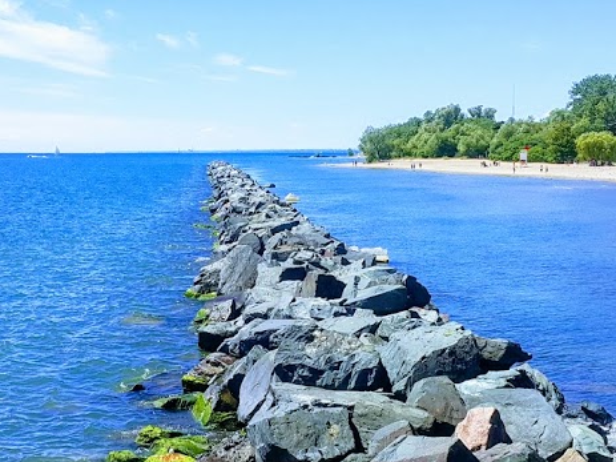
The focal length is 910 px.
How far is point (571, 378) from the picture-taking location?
2054 centimetres

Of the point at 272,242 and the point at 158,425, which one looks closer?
the point at 158,425

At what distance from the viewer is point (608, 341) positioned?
79.5 feet

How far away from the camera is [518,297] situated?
105ft

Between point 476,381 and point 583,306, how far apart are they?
16153mm

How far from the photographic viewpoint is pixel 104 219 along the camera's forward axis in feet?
237

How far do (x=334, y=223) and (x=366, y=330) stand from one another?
4850 cm

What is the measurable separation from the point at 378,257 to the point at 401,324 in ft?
58.2

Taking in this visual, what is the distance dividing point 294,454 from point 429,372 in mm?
3414

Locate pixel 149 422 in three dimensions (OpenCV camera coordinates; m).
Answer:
(-3.07, 3.72, 17.69)

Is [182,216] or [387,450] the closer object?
[387,450]

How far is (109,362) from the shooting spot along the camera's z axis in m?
22.7

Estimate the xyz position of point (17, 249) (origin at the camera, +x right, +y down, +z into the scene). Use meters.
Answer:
(-15.95, 1.06, 50.90)

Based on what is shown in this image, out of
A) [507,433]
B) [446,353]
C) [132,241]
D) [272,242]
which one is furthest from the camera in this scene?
[132,241]

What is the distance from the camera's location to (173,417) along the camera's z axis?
18.1 meters

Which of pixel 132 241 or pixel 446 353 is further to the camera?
pixel 132 241

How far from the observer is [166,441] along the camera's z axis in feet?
51.1

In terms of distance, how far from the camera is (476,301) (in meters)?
31.4

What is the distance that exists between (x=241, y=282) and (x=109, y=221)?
40.2 m

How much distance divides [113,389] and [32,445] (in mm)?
3770

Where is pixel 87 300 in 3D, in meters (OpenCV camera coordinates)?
(-7.80, 2.46, 32.52)

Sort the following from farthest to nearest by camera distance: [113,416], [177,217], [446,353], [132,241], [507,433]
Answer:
[177,217] > [132,241] > [113,416] > [446,353] > [507,433]

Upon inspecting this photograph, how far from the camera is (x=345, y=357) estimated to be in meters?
16.3
